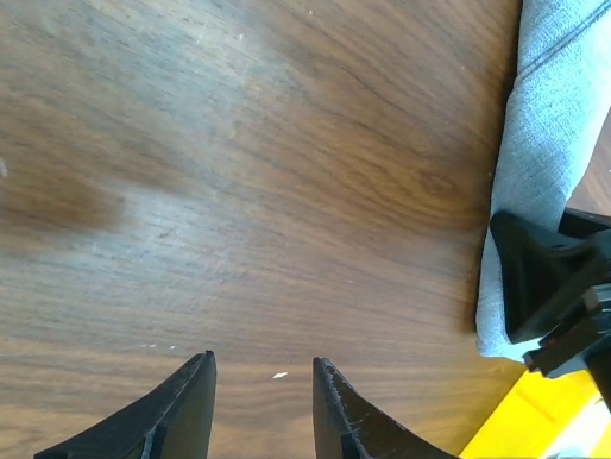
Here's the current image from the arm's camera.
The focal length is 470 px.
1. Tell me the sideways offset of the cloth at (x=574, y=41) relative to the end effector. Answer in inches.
5.5 in right
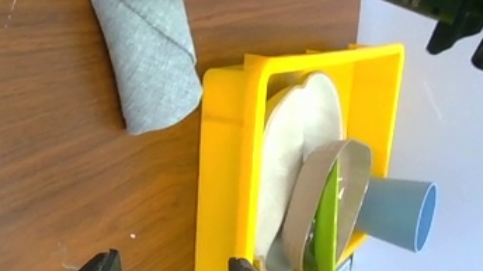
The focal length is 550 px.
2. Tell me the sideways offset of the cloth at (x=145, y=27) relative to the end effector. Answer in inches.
1.0 in left
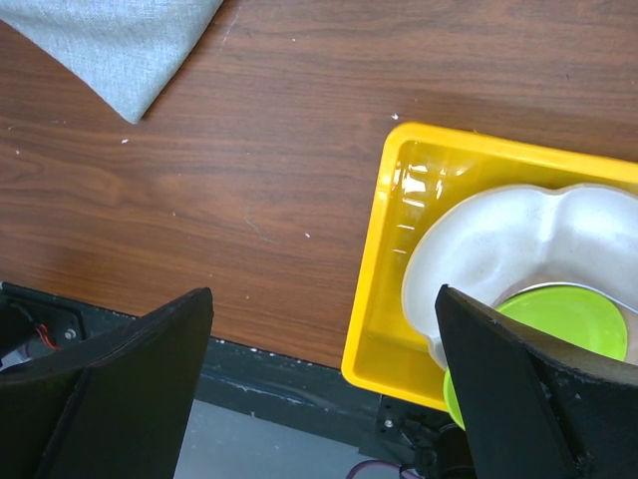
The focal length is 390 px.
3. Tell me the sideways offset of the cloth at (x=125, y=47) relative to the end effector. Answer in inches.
7.3 in left
